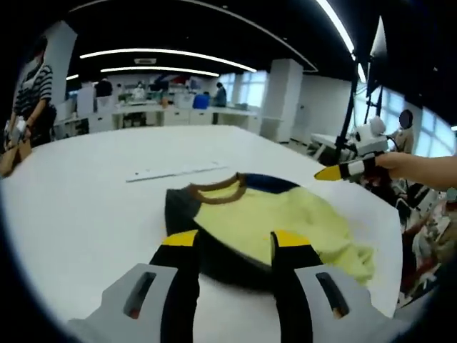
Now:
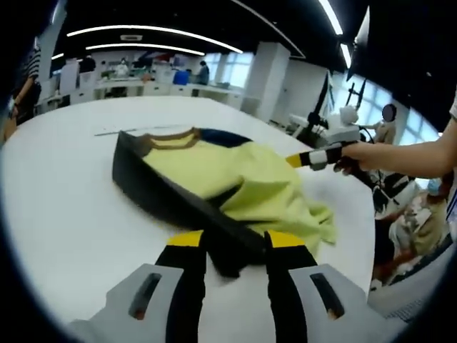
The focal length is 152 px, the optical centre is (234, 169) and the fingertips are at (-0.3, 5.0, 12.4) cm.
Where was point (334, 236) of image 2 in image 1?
[372, 271]
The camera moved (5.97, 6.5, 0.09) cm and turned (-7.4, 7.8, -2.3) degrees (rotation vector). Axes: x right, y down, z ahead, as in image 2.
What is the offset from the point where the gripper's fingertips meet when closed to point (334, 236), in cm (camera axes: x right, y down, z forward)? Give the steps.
In image 1: (372, 271)
Lens distortion: too large to triangulate
Estimated depth ≈ 18.7 cm
Right of the camera ≈ 16.1 cm
Down from the camera ≈ 10.8 cm
From the fingertips = (right, down, depth) - fingertips = (16.1, 10.8, 18.7) - (-0.3, 5.0, 12.4) = (16.4, 5.8, 6.3) cm
Between the fingers? no
